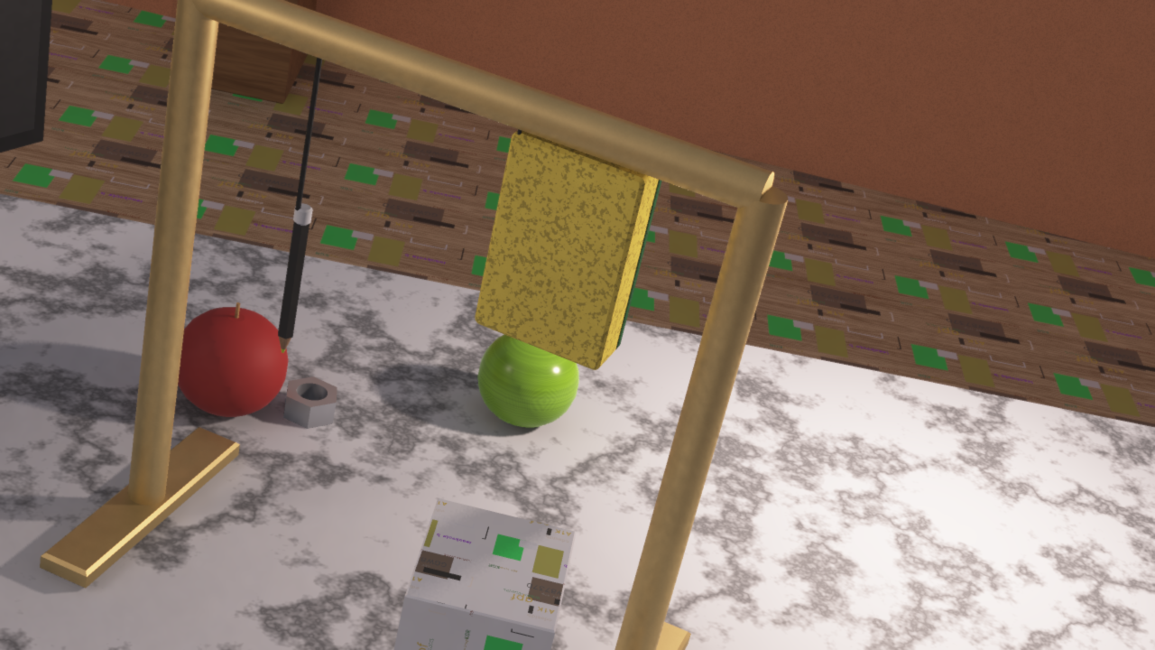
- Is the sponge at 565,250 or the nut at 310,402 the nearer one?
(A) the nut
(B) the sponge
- (B)
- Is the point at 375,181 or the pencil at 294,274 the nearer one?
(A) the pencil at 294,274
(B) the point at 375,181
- (A)
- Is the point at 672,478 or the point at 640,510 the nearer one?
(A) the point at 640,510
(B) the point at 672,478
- (B)
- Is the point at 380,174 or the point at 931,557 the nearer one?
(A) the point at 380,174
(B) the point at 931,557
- (B)
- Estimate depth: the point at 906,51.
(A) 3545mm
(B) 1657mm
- (A)
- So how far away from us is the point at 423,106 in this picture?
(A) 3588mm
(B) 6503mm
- (A)
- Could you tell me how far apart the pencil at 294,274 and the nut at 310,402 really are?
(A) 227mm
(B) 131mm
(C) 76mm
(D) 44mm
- (A)
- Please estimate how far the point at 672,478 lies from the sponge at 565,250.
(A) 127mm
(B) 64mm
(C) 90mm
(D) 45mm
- (A)
